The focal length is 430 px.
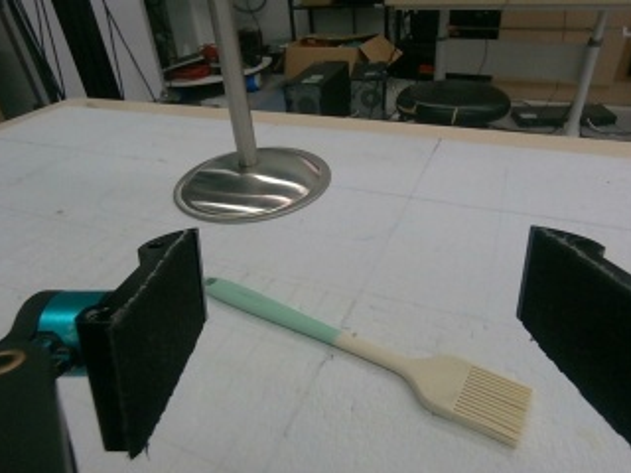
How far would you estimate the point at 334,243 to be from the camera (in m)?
0.318

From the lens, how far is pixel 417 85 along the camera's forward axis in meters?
1.306

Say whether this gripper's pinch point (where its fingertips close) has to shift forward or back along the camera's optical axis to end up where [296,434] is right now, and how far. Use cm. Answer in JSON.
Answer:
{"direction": "forward", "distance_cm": 8.5}

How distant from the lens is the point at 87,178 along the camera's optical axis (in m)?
0.448

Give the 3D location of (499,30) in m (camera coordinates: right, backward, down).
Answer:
(0.900, -2.073, -1.006)

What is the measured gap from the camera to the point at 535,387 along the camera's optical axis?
0.208 metres

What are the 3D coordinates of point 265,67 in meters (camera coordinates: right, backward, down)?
(-0.380, -3.240, -1.277)

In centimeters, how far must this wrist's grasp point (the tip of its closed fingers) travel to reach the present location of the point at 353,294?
16.2

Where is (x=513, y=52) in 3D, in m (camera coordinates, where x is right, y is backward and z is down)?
(0.853, -1.828, -0.794)

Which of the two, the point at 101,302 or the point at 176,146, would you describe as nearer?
the point at 101,302

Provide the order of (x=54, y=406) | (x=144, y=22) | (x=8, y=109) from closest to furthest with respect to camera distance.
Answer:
(x=54, y=406), (x=8, y=109), (x=144, y=22)

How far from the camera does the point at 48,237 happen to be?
1.167 feet

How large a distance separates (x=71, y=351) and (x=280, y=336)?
0.185 metres

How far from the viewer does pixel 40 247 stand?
0.345m

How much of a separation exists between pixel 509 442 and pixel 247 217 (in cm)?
24.3

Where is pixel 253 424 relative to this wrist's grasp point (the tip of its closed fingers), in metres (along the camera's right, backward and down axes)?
(-0.039, -0.091, 0.083)

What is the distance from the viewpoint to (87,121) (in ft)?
1.988

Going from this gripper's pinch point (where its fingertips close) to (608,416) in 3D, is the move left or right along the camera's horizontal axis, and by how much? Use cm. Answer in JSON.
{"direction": "right", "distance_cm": 4.1}

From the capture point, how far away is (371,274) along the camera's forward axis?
28.5 centimetres

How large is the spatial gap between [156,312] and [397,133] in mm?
444

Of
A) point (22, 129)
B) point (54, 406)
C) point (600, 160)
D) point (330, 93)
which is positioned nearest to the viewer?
point (54, 406)

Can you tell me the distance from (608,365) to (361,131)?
446 millimetres

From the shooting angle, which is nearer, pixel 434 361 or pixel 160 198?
pixel 434 361

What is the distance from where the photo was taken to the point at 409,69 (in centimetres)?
287.4

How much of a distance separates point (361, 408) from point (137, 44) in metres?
2.625

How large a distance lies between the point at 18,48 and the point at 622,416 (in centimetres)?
244.6

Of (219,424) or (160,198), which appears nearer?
(219,424)
